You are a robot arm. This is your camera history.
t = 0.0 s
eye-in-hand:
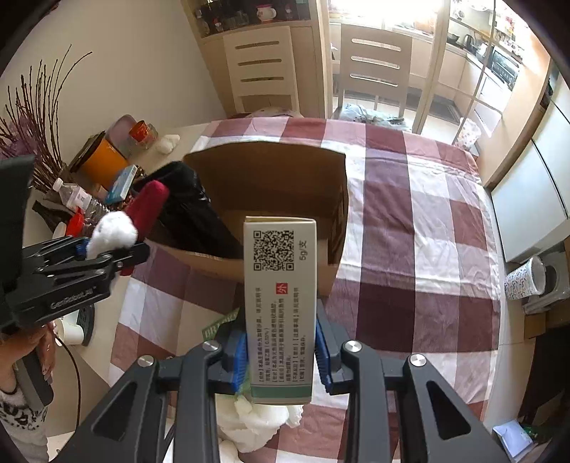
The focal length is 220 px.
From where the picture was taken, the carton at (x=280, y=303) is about 8.9 cm away.
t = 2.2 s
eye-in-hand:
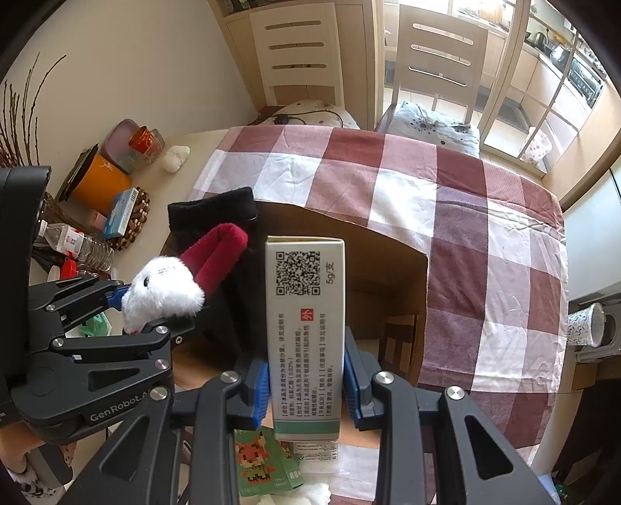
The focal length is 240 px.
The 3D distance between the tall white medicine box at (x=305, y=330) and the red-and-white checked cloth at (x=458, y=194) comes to 40.2 cm.
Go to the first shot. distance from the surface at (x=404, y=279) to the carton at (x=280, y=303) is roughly 35.2 cm
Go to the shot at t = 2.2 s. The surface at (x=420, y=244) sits 33.2 cm from the camera.
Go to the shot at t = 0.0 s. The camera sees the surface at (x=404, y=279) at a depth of 35.9 cm.
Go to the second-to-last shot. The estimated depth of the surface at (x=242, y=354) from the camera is 8.0 cm.
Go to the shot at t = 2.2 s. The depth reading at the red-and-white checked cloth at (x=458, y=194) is 35.5 cm.
